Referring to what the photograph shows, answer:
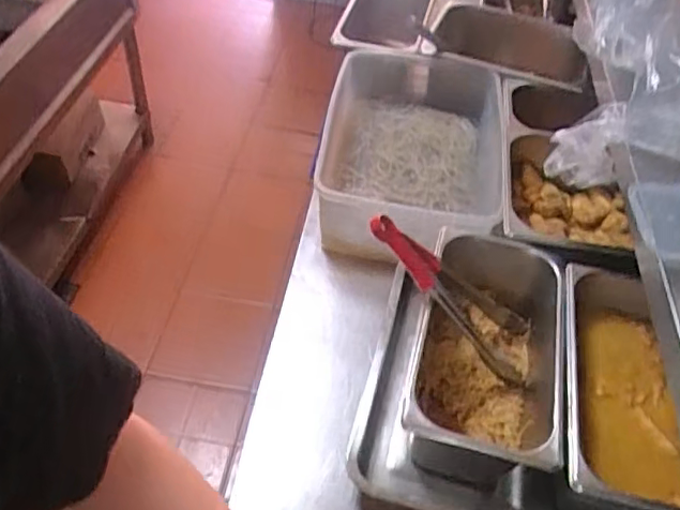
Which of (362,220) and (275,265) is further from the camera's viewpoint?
(275,265)

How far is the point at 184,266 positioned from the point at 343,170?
1300 mm

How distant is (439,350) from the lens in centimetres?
83.6

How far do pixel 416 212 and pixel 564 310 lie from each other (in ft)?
0.83

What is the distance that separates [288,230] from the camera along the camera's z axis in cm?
206.9

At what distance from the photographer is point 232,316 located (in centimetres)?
196.5

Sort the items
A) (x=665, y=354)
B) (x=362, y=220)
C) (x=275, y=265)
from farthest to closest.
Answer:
(x=275, y=265)
(x=362, y=220)
(x=665, y=354)

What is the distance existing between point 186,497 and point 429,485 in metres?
0.41

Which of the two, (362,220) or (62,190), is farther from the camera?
(62,190)

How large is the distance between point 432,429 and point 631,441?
255 millimetres

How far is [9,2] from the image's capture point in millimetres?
1542

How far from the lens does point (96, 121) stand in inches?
92.75

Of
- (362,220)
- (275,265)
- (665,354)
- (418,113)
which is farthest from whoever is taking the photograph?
(275,265)

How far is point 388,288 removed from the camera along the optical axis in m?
0.96

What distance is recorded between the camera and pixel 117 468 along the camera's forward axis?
1.448 ft

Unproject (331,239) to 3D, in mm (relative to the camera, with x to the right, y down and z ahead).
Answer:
(-14, -25, 992)

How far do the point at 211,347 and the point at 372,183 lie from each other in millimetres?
1031

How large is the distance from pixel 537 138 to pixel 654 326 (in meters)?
0.36

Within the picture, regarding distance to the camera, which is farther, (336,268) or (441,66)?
(441,66)

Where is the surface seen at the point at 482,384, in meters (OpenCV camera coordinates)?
(0.189, 0.172, 0.816)

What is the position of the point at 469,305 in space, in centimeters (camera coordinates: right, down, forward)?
(18.2, 7.1, 86.1)

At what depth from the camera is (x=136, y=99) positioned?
7.988 ft

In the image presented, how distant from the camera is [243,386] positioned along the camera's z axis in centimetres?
175.5
